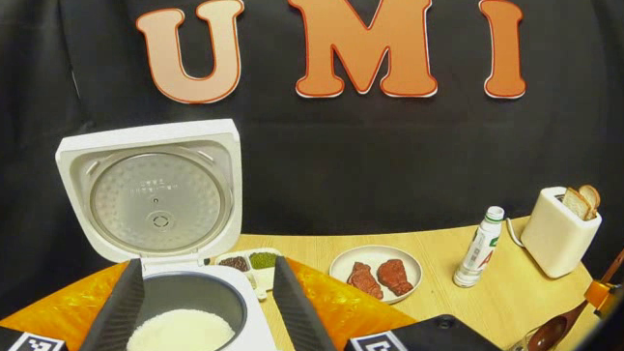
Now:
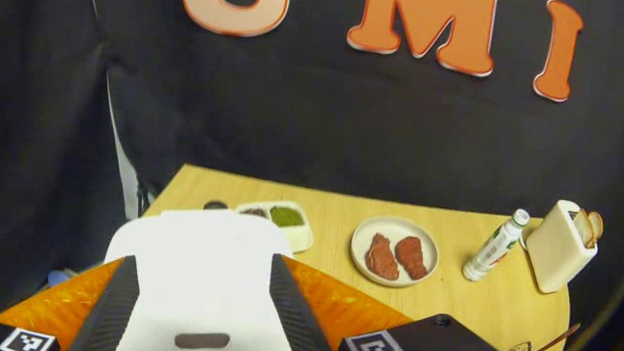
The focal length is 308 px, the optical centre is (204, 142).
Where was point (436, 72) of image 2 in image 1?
[384, 103]
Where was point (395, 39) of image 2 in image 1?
[339, 81]
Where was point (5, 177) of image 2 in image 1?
[1, 237]
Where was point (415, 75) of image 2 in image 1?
[366, 111]
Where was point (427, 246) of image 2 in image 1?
[410, 264]
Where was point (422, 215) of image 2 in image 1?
[402, 239]
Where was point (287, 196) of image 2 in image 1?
[265, 244]
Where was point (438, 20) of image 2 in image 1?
[374, 54]
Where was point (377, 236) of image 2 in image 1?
[356, 264]
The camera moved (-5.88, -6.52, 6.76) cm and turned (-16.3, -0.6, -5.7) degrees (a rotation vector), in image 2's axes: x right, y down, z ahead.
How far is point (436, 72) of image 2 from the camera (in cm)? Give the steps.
Match in image 1: (384, 103)
Lens distortion: too large to triangulate
Depth by eye ≈ 52.4 cm
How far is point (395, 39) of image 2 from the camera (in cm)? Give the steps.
Match in image 1: (339, 81)
Lens distortion: too large to triangulate
Depth by eye ≈ 53.8 cm
